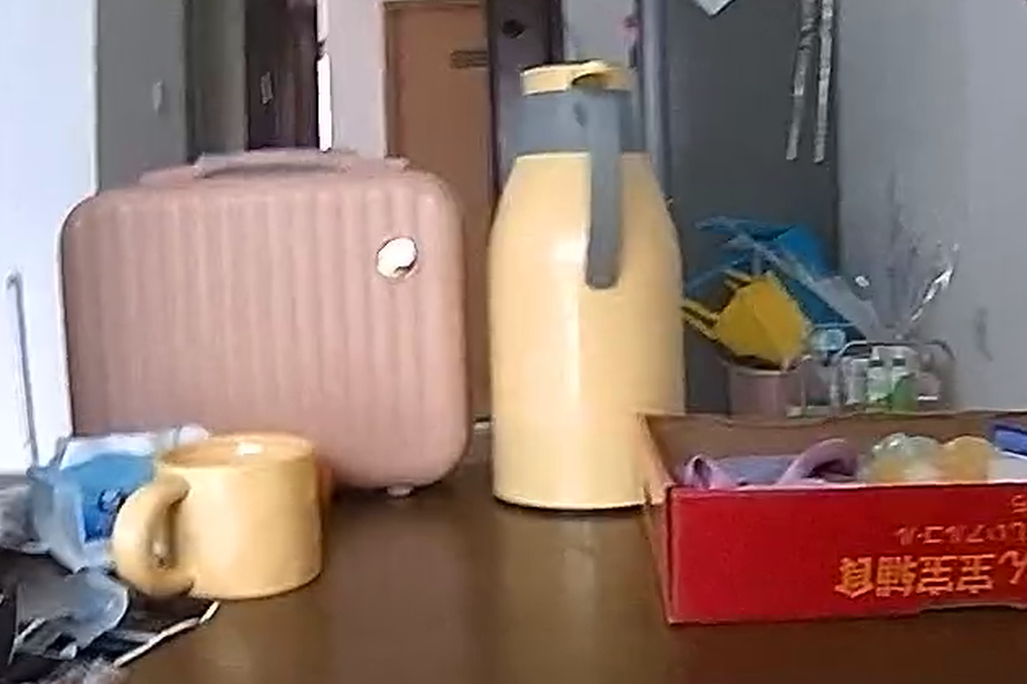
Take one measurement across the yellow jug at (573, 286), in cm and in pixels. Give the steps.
Real size: about 13.8 cm
Edge pixels: (486, 288), (681, 285)
Size in pixels = sqrt((681 - 486)^2 + (288 - 285)^2) = 195 px
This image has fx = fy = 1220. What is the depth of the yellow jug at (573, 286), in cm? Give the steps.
Depth = focal length * real size / size in pixels = 1220 * 13.8 / 195 = 86.3 cm
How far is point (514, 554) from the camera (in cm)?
74.7
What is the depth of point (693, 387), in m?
3.45
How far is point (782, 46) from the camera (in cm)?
330.2
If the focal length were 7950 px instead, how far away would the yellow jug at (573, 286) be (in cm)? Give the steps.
Depth = focal length * real size / size in pixels = 7950 * 13.8 / 195 = 562.6 cm
